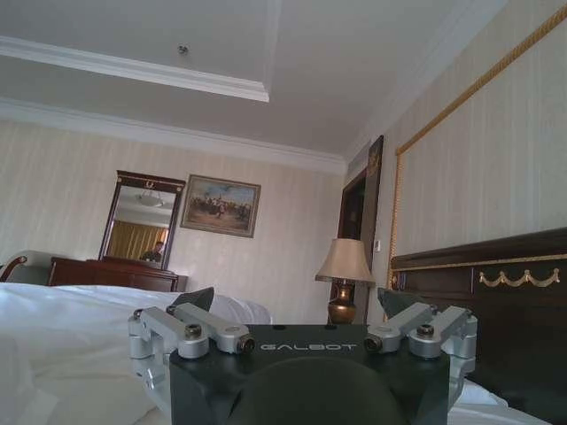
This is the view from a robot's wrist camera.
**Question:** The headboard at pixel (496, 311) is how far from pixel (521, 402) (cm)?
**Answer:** 27cm

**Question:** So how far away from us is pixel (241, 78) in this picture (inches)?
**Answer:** 114in

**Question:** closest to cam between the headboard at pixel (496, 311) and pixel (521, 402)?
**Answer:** pixel (521, 402)

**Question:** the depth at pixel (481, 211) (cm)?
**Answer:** 139cm

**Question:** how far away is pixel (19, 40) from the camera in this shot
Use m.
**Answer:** 2.80m

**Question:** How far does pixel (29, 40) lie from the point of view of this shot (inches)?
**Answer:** 109in

